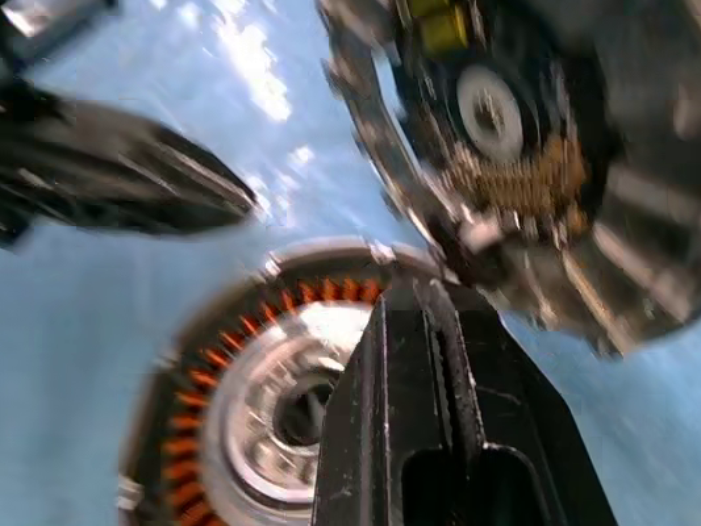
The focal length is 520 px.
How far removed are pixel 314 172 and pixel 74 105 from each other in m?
0.113

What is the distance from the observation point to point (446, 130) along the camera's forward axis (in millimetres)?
110

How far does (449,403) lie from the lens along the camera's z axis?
0.217ft

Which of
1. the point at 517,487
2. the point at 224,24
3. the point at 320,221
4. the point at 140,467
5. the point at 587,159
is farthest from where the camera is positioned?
the point at 224,24

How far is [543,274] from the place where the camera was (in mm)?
101

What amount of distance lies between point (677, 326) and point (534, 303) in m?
0.032

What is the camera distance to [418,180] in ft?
0.408

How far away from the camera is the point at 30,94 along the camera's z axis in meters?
0.127

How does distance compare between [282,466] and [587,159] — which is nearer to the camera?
[587,159]

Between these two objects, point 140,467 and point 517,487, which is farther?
point 140,467

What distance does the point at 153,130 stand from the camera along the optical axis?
12.7 cm

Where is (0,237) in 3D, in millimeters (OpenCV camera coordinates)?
(-97, -7, 145)

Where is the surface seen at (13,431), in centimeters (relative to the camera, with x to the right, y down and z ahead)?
(-11.4, 5.8, 18.0)

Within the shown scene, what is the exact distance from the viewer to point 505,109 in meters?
0.091

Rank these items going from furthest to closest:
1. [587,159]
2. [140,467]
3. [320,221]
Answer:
[320,221] → [140,467] → [587,159]

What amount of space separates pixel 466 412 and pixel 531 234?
0.049 meters

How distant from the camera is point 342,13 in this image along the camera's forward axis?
103 millimetres

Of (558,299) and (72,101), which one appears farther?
(72,101)

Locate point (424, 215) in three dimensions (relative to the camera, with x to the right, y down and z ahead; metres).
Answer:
(0.018, -0.011, 0.124)

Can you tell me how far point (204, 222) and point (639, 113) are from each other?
0.099 m

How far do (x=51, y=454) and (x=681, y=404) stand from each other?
0.607 ft

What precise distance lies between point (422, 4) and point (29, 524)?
6.90 inches

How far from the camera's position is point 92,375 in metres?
0.185
